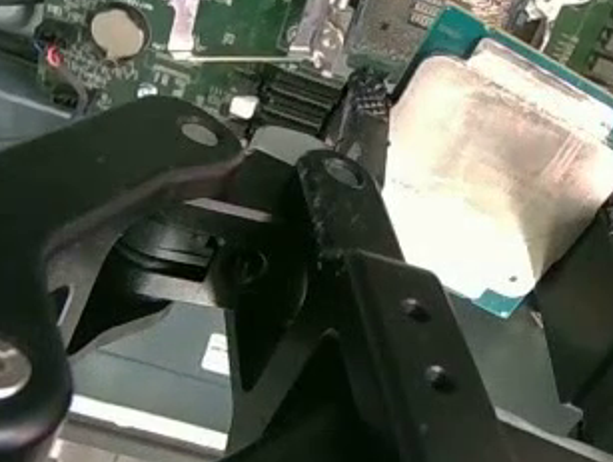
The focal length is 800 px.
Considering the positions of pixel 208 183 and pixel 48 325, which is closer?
pixel 48 325

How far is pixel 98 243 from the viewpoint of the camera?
0.090m

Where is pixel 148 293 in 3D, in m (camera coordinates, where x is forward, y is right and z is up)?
(0.105, -0.020, -0.008)

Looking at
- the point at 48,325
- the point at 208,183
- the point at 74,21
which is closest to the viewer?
the point at 48,325

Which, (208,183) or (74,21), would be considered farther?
(74,21)

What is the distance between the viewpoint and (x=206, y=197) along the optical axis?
0.342 feet

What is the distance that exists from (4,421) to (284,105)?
0.275m

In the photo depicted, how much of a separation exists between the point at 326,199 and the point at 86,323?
0.033 metres

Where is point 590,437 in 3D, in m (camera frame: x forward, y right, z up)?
(0.113, 0.042, -0.031)

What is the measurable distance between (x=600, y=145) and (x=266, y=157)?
0.190 ft

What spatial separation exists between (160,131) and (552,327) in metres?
0.080

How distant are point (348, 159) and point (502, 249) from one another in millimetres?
45

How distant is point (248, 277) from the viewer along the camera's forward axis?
0.364 feet

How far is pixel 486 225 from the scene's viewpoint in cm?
14.5

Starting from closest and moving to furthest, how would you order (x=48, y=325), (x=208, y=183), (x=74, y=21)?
(x=48, y=325) → (x=208, y=183) → (x=74, y=21)

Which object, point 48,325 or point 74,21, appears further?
point 74,21

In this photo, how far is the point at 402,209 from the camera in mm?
147

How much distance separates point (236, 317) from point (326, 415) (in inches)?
1.38

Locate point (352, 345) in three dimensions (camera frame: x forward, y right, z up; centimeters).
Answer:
(8.3, 0.5, -1.2)

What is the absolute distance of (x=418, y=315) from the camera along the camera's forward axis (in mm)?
87

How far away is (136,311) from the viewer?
10.3cm

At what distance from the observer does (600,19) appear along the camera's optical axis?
0.948 feet

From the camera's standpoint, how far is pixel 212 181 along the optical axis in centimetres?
10.2
